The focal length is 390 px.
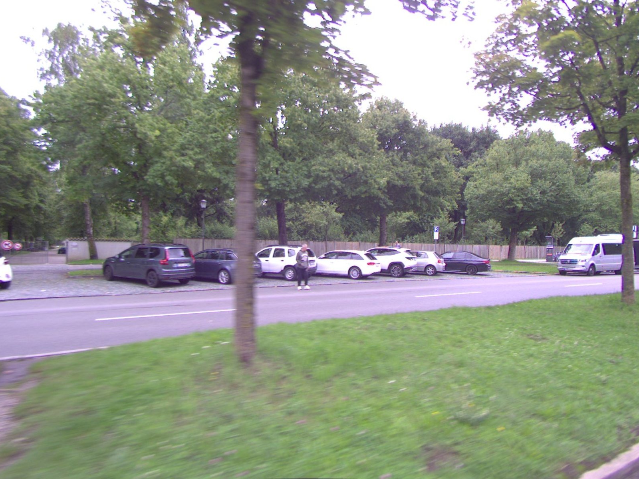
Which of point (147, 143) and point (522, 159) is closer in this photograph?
point (147, 143)

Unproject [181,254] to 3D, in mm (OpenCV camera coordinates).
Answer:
(-5565, 579, 15713)

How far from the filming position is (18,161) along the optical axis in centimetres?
2938

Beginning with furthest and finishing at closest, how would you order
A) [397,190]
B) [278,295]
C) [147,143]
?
[397,190] → [147,143] → [278,295]

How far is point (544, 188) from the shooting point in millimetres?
31853

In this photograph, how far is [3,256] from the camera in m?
13.5

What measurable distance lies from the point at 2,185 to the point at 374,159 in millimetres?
29370

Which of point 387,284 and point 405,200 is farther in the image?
point 405,200

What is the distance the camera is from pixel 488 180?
110ft

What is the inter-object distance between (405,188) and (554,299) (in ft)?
50.2

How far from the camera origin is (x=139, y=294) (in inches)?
476

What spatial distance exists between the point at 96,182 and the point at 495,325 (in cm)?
1954

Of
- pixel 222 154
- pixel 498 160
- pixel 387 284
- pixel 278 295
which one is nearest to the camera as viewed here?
pixel 278 295

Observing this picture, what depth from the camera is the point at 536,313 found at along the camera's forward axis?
722 cm

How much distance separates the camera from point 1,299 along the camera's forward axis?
36.1ft

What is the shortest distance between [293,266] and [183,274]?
17.1 ft

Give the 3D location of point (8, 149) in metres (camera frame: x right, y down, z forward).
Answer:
(-24.12, -6.70, 29.99)

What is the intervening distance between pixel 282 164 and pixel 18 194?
979 inches

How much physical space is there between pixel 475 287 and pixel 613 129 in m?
7.05

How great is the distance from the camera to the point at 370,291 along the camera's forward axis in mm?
13104

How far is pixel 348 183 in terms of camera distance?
20.4 meters

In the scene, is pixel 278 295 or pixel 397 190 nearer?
pixel 278 295

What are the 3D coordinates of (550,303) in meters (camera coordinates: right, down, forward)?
(4.97, 1.33, 8.56)
